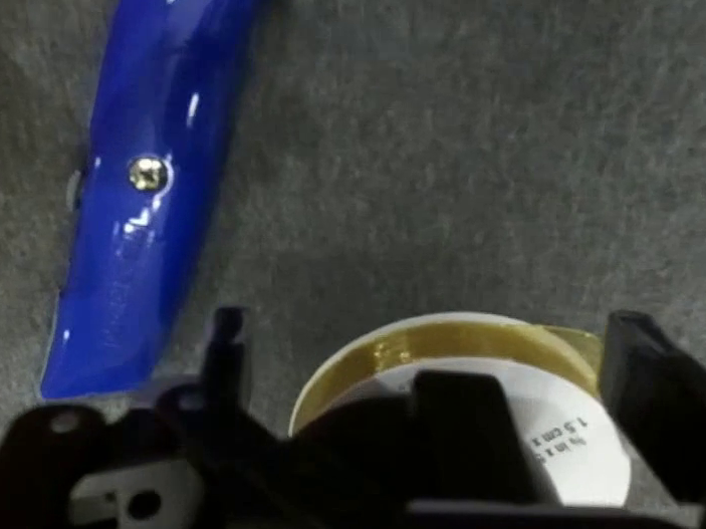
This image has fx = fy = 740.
### Estimate the distance between the camera and the point at column 181, row 287.
Roughly 0.199 m.

### The point at column 112, row 502 or the blue utility knife at column 158, row 161: which one is farther away from the camera?
Probably the blue utility knife at column 158, row 161.

### Give an estimate of the distance between the blue utility knife at column 158, row 161 and the spool at column 561, row 438.
The distance is about 0.122 m.

